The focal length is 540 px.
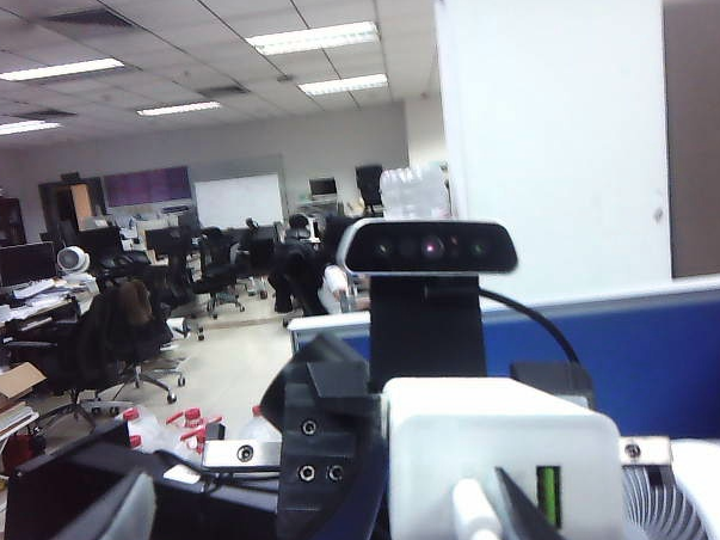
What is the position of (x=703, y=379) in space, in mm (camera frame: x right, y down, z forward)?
(394, 125, 620)

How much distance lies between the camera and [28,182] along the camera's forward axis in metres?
5.770

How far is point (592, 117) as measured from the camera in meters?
1.581

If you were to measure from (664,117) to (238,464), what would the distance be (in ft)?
5.590

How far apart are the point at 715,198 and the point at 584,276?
0.412 m

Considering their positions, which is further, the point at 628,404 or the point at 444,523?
the point at 628,404

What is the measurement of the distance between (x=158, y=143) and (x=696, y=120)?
5.258 metres

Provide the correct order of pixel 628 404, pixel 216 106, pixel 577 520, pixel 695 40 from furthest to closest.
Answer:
pixel 216 106 → pixel 695 40 → pixel 628 404 → pixel 577 520

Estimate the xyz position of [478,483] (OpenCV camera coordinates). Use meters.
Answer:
(0.021, 0.037, 0.095)

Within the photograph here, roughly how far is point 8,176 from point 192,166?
1963mm

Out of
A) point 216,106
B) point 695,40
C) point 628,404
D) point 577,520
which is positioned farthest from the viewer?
point 216,106

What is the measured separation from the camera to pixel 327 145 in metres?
5.660

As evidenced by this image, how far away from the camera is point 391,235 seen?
0.217 metres

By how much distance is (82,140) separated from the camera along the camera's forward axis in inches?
225.81

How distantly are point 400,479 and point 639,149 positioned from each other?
1715mm

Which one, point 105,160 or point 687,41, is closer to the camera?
point 687,41

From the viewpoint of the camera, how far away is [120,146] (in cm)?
572.6

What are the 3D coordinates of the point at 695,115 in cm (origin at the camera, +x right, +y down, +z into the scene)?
(94.4, -43.5, 151.1)

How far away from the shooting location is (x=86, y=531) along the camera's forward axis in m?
0.077

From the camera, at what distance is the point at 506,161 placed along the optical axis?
1626 millimetres

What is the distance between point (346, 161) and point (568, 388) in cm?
560.9

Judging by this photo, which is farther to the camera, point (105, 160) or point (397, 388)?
point (105, 160)

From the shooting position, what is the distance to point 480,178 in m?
1.640
